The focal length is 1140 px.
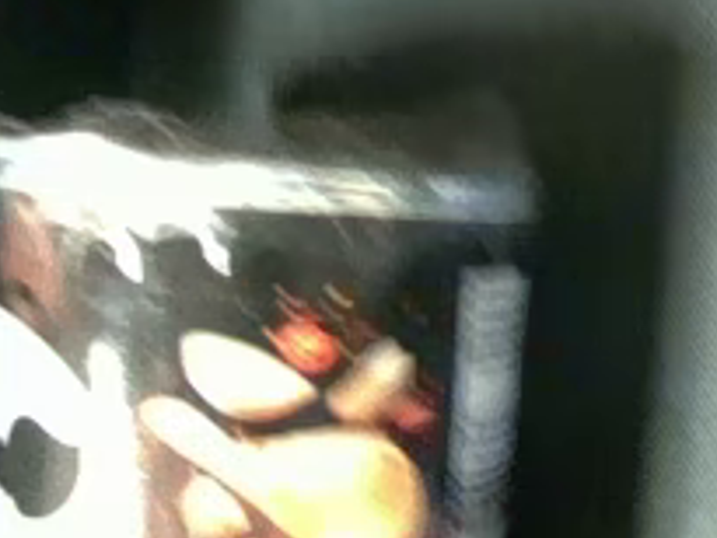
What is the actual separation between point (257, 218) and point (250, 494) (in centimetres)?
3.3

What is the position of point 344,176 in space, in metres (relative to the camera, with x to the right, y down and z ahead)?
(-0.001, -0.011, 0.132)

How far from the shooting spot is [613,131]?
166mm

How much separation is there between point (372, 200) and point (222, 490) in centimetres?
3.8

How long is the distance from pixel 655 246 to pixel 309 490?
63 mm

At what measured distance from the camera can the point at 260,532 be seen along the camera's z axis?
0.14 m

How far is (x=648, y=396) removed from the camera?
165 mm

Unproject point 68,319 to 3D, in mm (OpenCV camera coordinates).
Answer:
(-32, 6, 138)

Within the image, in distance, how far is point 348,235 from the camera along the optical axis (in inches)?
5.22

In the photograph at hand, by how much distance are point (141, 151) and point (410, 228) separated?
0.03 m

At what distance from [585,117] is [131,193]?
70 mm

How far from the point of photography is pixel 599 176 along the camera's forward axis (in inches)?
6.57

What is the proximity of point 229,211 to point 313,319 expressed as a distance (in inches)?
0.61

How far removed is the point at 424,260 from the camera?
0.14 m

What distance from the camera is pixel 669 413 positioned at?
164mm

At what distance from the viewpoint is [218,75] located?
19.9 cm

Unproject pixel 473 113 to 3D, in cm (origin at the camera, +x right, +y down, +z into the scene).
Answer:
(1.8, -2.4, 17.6)

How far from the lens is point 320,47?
0.621 ft
